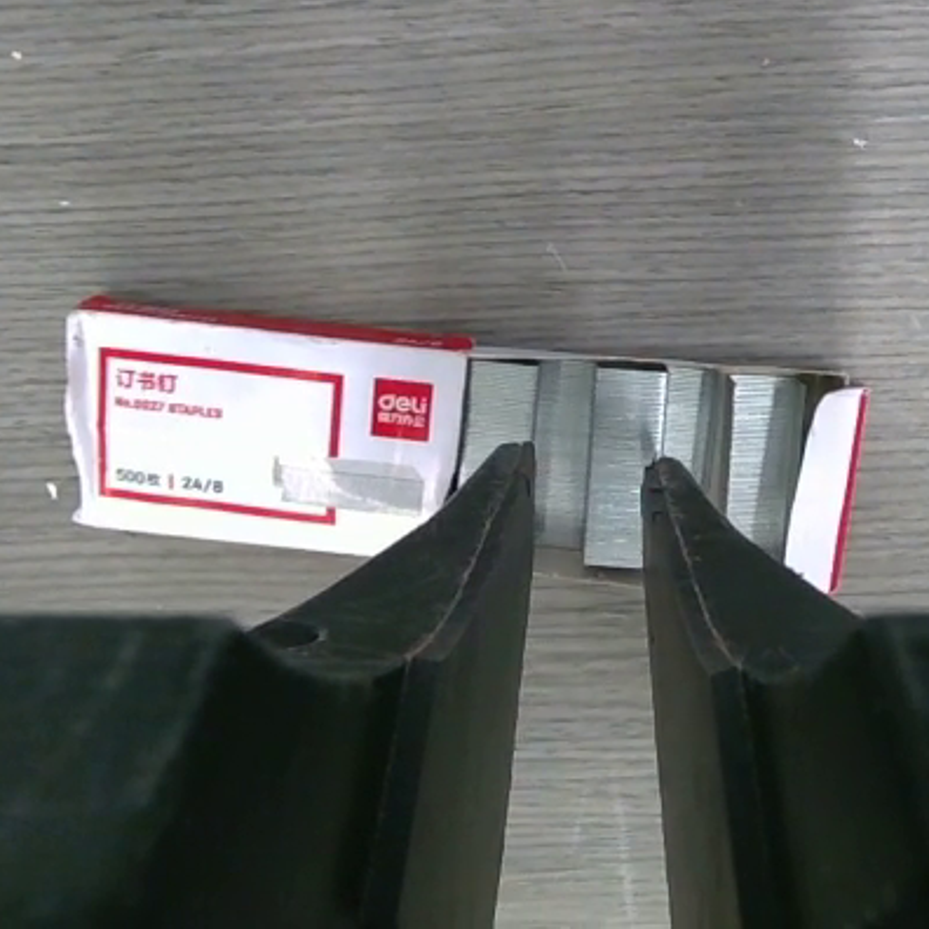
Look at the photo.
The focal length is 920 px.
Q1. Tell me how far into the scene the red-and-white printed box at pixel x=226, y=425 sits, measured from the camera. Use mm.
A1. 156 mm or so.

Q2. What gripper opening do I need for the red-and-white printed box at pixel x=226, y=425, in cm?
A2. 3.9 cm wide.

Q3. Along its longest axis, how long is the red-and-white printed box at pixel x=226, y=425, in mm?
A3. I'd put the red-and-white printed box at pixel x=226, y=425 at 66 mm.

